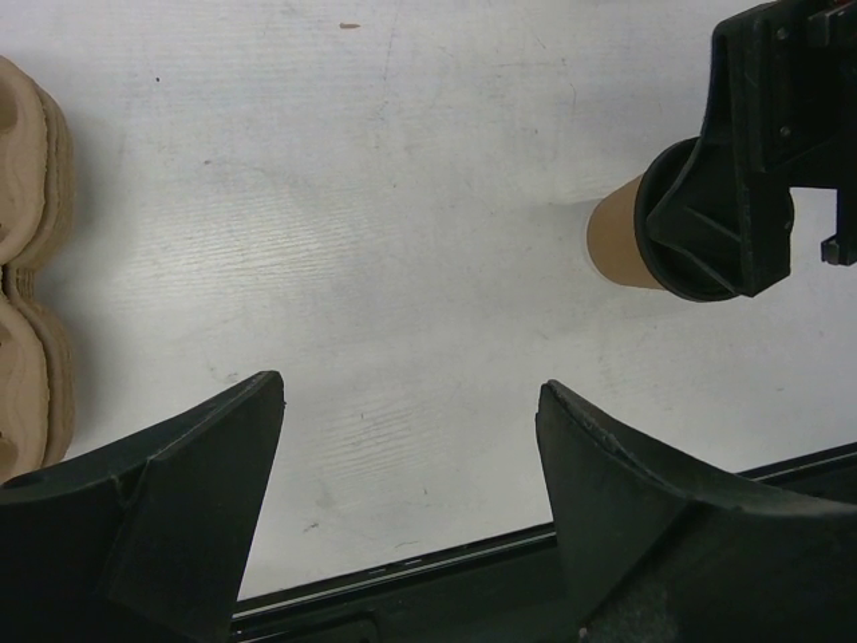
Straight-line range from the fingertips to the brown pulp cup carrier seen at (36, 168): 0.21 m.
